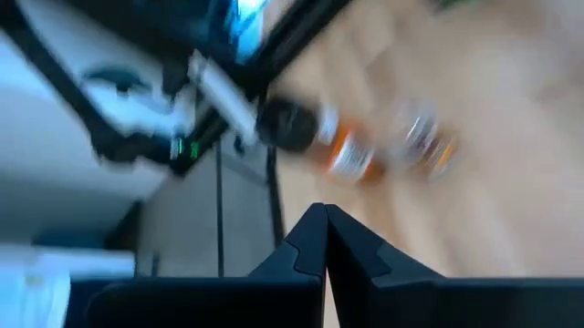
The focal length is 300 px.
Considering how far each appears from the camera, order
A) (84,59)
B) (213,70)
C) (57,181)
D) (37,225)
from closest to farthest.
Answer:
(213,70)
(84,59)
(57,181)
(37,225)

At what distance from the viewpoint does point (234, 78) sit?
0.400 m

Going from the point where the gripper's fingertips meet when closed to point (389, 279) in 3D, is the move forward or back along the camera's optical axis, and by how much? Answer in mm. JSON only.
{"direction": "back", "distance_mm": 53}

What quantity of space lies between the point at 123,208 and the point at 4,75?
1644 mm

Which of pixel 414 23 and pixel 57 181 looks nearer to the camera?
pixel 414 23

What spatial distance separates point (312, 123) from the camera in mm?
191

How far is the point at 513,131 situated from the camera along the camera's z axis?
0.179m

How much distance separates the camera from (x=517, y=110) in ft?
0.589

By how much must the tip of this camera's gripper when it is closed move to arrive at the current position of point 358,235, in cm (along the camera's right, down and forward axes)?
(0.5, 0.0, -3.1)

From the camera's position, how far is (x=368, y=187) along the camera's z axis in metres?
0.250

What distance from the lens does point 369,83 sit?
28.1 centimetres

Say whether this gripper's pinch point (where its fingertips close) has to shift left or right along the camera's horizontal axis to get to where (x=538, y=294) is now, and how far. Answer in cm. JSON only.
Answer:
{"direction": "right", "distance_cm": 1.8}

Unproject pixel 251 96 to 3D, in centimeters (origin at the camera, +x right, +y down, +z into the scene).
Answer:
(-6.6, -9.9, 42.2)

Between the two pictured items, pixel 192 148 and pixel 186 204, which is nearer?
pixel 192 148

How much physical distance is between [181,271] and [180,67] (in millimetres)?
2086

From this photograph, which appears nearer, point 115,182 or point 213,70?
point 213,70

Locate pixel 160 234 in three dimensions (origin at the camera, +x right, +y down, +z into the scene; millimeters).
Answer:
(-1248, 625, 2683)

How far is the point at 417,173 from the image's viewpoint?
0.721ft

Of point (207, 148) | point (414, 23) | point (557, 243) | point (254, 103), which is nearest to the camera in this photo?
point (557, 243)

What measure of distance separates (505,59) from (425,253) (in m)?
0.138

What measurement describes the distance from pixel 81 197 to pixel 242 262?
234.6 centimetres

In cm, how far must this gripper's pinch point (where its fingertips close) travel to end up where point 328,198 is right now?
17.4

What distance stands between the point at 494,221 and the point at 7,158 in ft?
11.121

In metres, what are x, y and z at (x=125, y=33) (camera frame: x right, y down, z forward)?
(-0.194, -0.150, 0.332)

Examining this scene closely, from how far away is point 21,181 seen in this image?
2.640 m

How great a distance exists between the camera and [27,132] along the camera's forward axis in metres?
2.319

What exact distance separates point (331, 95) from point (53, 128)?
285.6 cm
